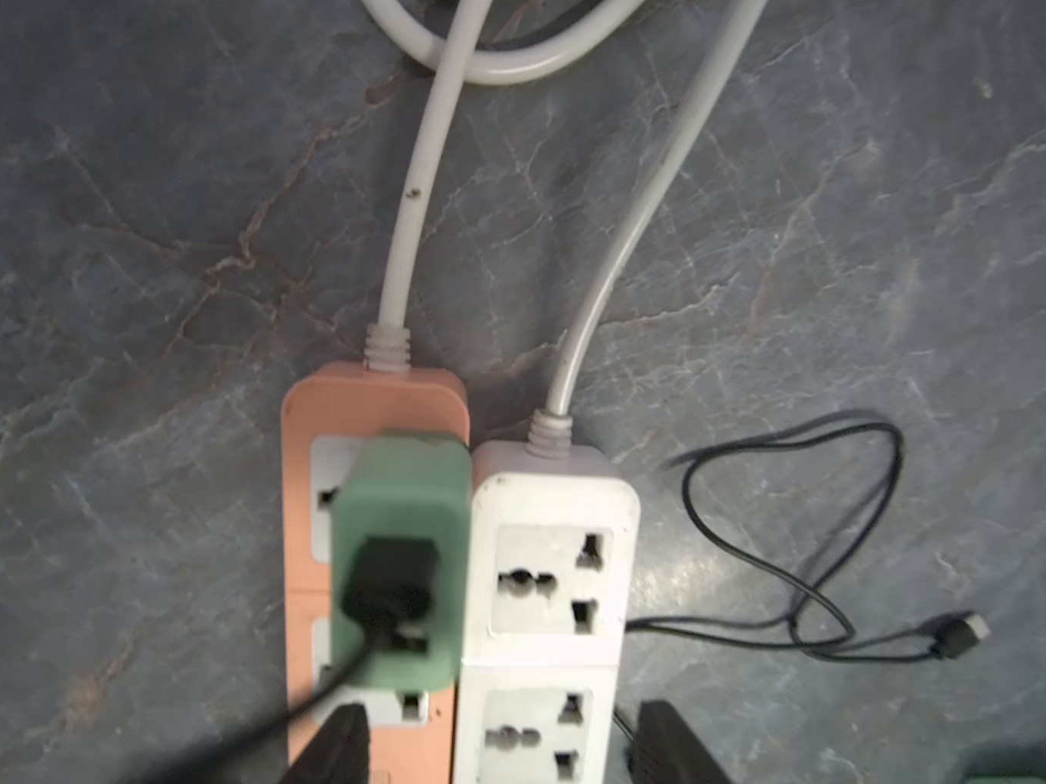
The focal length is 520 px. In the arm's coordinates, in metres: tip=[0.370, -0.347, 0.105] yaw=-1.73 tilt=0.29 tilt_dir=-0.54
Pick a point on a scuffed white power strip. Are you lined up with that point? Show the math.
Scuffed white power strip: pixel (555, 512)
Going straight down, the gripper lands at: (474, 609)
Error right in the picture ≈ 0.021 m
Error up in the picture ≈ 0.026 m
Picture right, in the arm's axes = (cos(yaw), sin(yaw)) = (cos(-1.73), sin(-1.73)) = (-0.159, -0.987)
Picture up, in the arm's axes = (-sin(yaw), cos(yaw)) = (0.987, -0.159)
Move = error right * picture right + error up * picture up = 0.021 * (-0.159, -0.987) + 0.026 * (0.987, -0.159) = (0.022, -0.025) m
New position = tip + move = (0.370, -0.347) + (0.022, -0.025) = (0.392, -0.372) m
Length of the move = sqrt(0.022^2 + (-0.025)^2) = 0.033 m
Lined up (within 0.02 m)? 0.033 >= 0.02, so no
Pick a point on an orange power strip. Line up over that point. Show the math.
Orange power strip: pixel (345, 404)
Going straight down, the gripper lands at: (474, 609)
Error right in the picture ≈ -0.032 m
Error up in the picture ≈ 0.052 m
Picture right, in the arm's axes = (cos(yaw), sin(yaw)) = (cos(-1.73), sin(-1.73)) = (-0.159, -0.987)
Picture up, in the arm's axes = (-sin(yaw), cos(yaw)) = (0.987, -0.159)
Move = error right * picture right + error up * picture up = -0.032 * (-0.159, -0.987) + 0.052 * (0.987, -0.159) = (0.056, 0.023) m
New position = tip + move = (0.370, -0.347) + (0.056, 0.023) = (0.426, -0.324) m
Length of the move = sqrt(0.056^2 + 0.023^2) = 0.061 m
Lined up before moving (within 0.02 m)? 0.061 >= 0.02, so no
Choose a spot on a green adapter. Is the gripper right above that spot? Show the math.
Green adapter: pixel (402, 506)
Going straight down, the gripper lands at: (474, 609)
Error right in the picture ≈ -0.015 m
Error up in the picture ≈ 0.038 m
Picture right, in the arm's axes = (cos(yaw), sin(yaw)) = (cos(-1.73), sin(-1.73)) = (-0.159, -0.987)
Picture up, in the arm's axes = (-sin(yaw), cos(yaw)) = (0.987, -0.159)
Move = error right * picture right + error up * picture up = -0.015 * (-0.159, -0.987) + 0.038 * (0.987, -0.159) = (0.040, 0.009) m
New position = tip + move = (0.370, -0.347) + (0.040, 0.009) = (0.410, -0.338) m
Length of the move = sqrt(0.040^2 + 0.009^2) = 0.041 m
Lined up (within 0.02 m)? 0.041 >= 0.02, so no
